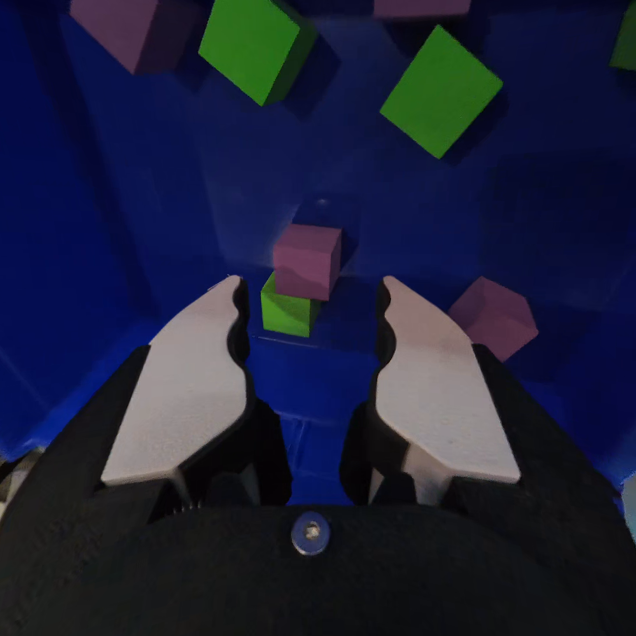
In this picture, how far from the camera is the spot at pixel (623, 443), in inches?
5.5
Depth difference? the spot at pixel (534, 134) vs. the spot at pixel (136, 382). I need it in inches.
1.4
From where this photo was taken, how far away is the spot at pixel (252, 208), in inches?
6.3
